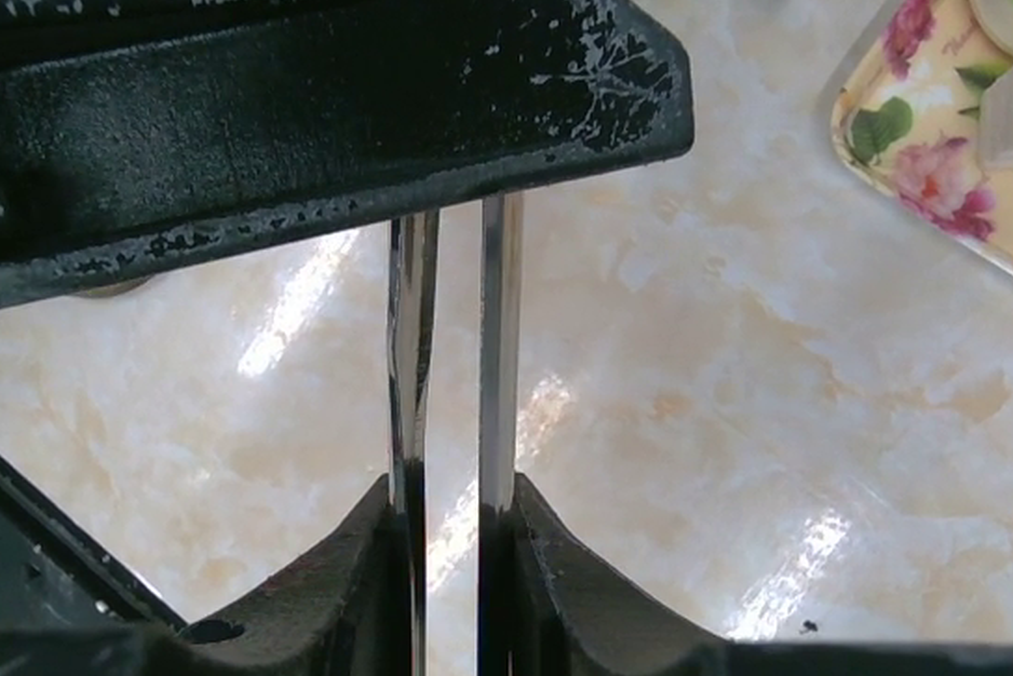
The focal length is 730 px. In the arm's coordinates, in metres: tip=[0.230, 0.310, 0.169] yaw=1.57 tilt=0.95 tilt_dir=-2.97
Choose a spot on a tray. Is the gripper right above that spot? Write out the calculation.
Tray: pixel (907, 108)
Spot straight below the gripper: (546, 459)
Gap right in the picture ≈ 0.135 m
Gap up in the picture ≈ 0.132 m
Picture right, in the arm's axes = (cos(yaw), sin(yaw)) = (cos(1.57), sin(1.57)) = (0.001, 1.000)
Picture up, in the arm's axes = (-sin(yaw), cos(yaw)) = (-1.000, 0.001)
Move = gap right × picture right + gap up × picture up = 0.135 × (0.001, 1.000) + 0.132 × (-1.000, 0.001) = (-0.132, 0.135) m
Target = tip + move = (0.230, 0.310) + (-0.132, 0.135) = (0.098, 0.445) m
Length of the move = √((-0.132)² + 0.135²) = 0.189 m
Lined up (within 0.02 m)? 0.189 ≥ 0.02, so no
